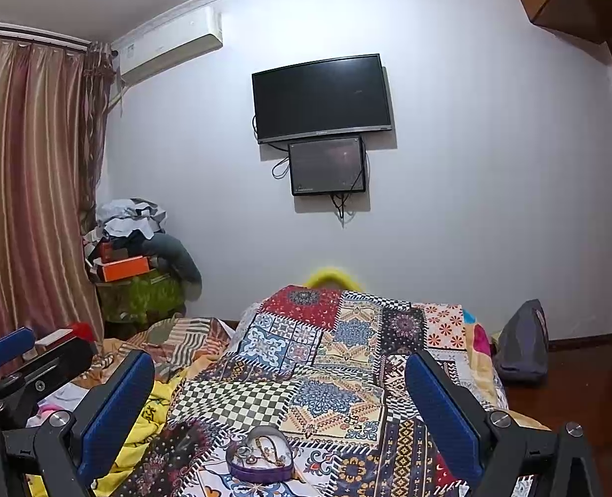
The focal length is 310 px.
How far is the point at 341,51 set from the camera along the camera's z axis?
4.797ft

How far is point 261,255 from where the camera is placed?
5.944 ft

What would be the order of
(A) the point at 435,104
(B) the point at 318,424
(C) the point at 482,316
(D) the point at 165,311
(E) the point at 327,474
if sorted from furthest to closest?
(D) the point at 165,311, (C) the point at 482,316, (A) the point at 435,104, (B) the point at 318,424, (E) the point at 327,474

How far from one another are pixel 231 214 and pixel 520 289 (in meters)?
1.779

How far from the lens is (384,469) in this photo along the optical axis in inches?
13.80

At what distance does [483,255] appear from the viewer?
1.469 meters

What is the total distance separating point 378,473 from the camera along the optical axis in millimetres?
347

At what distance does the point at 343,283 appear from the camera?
1706 mm

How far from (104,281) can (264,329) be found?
129.3cm

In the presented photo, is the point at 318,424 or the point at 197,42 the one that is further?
the point at 197,42

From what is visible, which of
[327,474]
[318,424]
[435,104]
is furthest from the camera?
[435,104]

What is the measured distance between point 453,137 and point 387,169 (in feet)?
1.370

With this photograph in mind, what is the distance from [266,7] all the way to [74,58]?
1536mm

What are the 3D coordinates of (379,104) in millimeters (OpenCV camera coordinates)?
(387, -736, 1418)

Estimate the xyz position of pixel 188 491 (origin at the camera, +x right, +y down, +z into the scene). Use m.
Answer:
(-0.156, 0.338, 0.303)

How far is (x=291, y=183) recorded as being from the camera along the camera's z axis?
161.5 cm

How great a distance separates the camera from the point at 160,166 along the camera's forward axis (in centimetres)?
188.2

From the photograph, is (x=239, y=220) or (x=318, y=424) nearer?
(x=318, y=424)

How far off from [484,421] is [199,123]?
79.90 inches

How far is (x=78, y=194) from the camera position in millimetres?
1734

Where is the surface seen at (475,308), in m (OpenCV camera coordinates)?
(0.979, 0.324, 1.531)

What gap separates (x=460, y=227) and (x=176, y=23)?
2205 mm

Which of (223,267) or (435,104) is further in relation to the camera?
(223,267)
